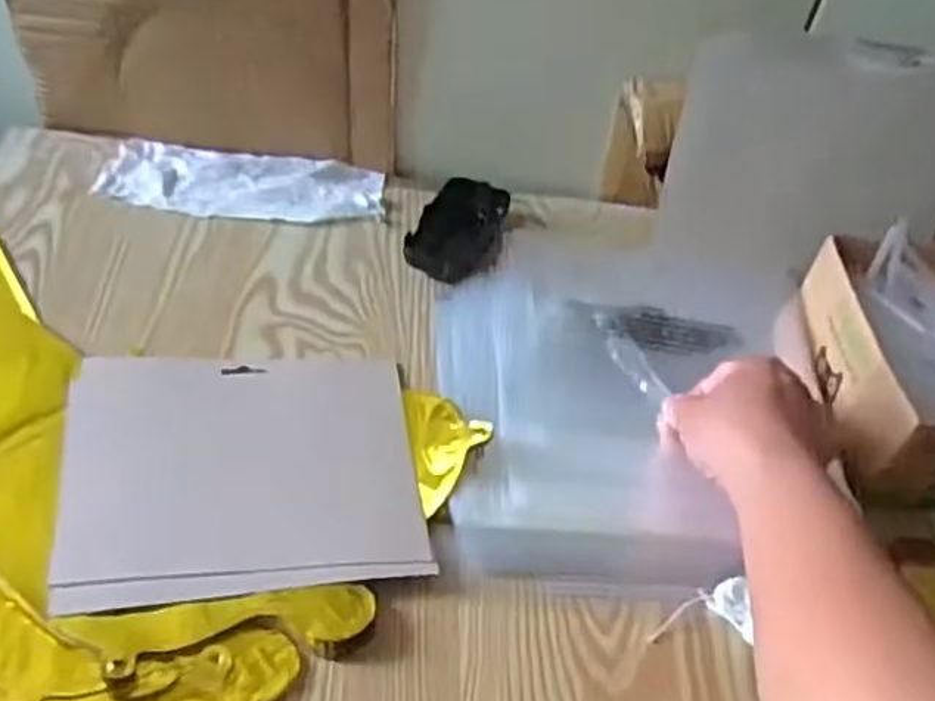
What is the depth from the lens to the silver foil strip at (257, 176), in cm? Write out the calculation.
Opposite edges: (99, 171), (384, 202)
Real span parallel to the image plane: about 22.0 cm
Apparent span = sqrt((384 - 99)^2 + (202 - 171)^2) = 287 px
Focal length: about 910 px
Distance = focal length * real span / apparent span = 910 * 22.0 / 287 = 69.8 cm
